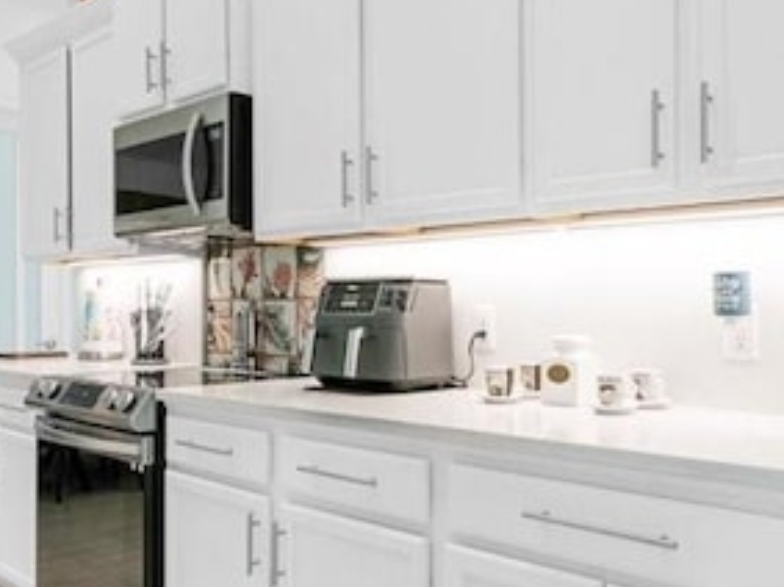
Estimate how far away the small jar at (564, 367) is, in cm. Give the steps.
Endpoints: (567, 335), (567, 407)
Real size ≈ 17.3 cm
Size in the image = 407 − 335 = 72 px
Focal length ≈ 920 px
Distance = focal length × real size / size in the image = 920 × 17.3 / 72 = 221.1 cm
